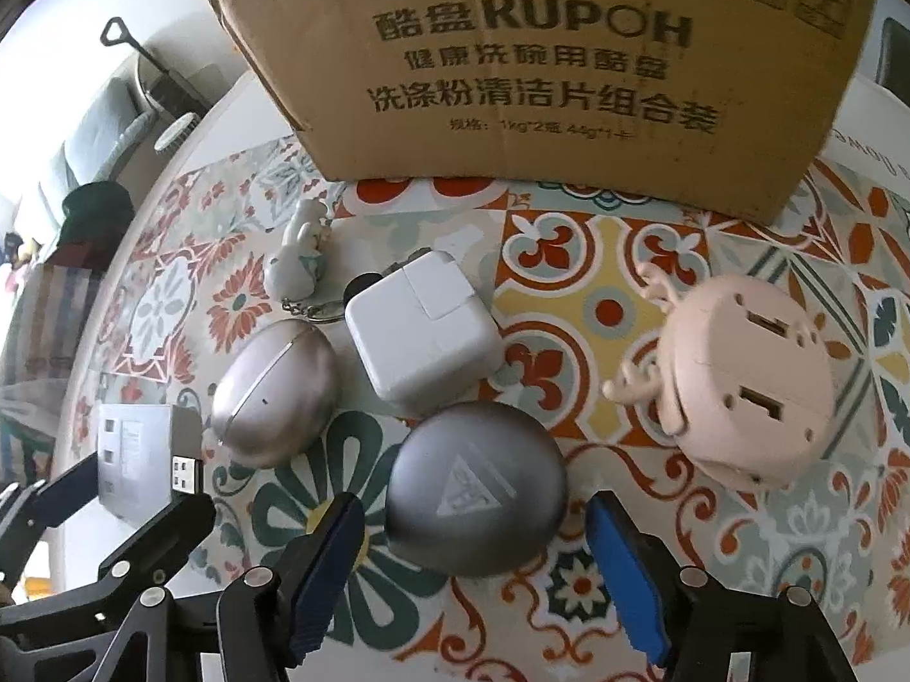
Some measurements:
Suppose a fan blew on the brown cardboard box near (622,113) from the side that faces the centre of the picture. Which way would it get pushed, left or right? right
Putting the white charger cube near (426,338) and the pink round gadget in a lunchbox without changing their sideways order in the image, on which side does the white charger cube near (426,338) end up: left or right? left
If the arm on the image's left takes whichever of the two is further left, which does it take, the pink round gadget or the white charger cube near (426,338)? the white charger cube
